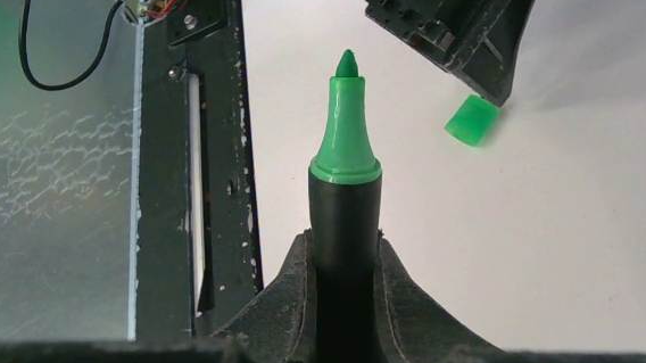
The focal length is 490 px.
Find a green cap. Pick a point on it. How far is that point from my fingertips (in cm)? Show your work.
Where the fingertips would meet: at (347, 247), depth ≈ 14.9 cm
Green cap: at (478, 114), depth ≈ 34.1 cm
Ahead = object depth - fingertip depth = 34.1 - 14.9 = 19.2 cm
Right of the fingertips ≈ 8.8 cm
Down from the fingertips ≈ -7.0 cm
Total distance = sqrt(ahead^2 + right^2 + down^2) = sqrt(19.2^2 + 8.8^2 + (-7.0)^2) = 22.3 cm
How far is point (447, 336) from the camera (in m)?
0.079
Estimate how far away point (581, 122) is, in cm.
32.1
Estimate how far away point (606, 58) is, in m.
0.328
